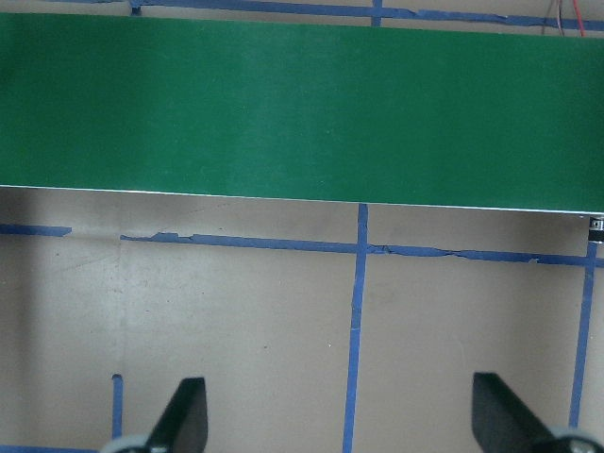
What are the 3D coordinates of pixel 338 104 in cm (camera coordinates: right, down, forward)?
(3.0, -10.5, 37.8)

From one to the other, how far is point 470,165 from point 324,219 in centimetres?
15.0

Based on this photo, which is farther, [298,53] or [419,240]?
[419,240]

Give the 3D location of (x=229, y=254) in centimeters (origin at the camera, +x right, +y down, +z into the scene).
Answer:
(-7.7, 2.9, 45.6)

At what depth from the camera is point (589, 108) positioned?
373 millimetres

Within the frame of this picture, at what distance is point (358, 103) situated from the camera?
37.8cm

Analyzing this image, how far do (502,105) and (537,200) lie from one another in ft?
0.285

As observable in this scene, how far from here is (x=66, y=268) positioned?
458 millimetres

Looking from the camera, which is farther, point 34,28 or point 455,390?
point 455,390

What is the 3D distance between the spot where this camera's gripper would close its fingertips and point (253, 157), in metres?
0.256

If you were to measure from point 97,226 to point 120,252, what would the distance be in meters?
0.036

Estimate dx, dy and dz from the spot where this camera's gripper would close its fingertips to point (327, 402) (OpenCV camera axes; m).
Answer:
(0.013, 0.129, 0.306)

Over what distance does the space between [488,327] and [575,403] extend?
127 millimetres

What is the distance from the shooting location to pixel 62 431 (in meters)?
0.471

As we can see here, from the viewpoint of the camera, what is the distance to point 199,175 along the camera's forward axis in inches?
14.98

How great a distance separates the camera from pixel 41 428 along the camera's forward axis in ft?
1.547

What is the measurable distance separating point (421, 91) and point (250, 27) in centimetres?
15.6

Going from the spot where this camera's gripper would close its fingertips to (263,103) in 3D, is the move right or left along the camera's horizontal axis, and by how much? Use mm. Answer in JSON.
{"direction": "left", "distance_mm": 46}

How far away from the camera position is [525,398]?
464 mm

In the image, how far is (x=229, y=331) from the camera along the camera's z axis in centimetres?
46.2

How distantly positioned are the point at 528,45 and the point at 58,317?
522 millimetres

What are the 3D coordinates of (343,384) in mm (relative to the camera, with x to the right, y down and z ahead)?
(41, 167, 465)

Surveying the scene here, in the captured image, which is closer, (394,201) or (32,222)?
(394,201)

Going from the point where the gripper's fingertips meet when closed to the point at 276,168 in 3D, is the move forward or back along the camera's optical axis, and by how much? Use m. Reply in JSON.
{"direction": "forward", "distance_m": 0.220}

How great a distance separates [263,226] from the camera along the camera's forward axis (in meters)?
0.453
